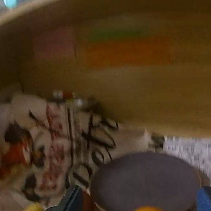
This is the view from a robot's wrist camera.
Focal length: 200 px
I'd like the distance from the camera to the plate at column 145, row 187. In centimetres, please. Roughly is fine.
About 32 centimetres.
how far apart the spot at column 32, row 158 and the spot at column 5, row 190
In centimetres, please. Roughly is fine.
They're about 12 centimetres apart.
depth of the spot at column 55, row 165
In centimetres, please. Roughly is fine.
Approximately 44 centimetres.
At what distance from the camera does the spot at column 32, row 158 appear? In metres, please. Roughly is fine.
Roughly 0.44 metres.
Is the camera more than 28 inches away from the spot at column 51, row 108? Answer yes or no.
no
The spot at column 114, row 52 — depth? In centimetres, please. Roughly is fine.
45 centimetres.
